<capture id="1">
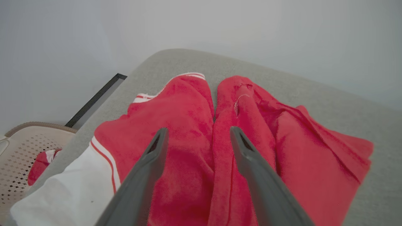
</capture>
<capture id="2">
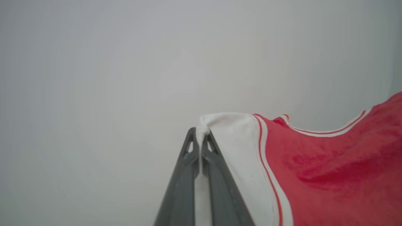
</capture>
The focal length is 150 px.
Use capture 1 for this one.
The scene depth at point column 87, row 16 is forty-one centimetres.
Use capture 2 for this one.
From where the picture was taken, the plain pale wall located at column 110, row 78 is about thirty-three centimetres away.
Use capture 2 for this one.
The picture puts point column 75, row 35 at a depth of thirty-one centimetres.
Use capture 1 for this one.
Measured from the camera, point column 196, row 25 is thirty-nine centimetres away.
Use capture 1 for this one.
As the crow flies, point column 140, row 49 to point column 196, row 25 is twenty-two centimetres.
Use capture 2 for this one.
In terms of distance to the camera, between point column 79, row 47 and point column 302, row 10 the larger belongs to point column 302, row 10.
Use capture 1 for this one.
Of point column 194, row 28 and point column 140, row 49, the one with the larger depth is point column 140, row 49.
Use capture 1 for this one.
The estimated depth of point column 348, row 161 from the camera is fourteen centimetres.
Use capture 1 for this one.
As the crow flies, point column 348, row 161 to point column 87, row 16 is sixty-one centimetres.
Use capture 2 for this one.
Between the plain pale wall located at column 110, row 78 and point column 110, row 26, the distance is eleven centimetres.
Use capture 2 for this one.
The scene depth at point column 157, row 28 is thirty-four centimetres.
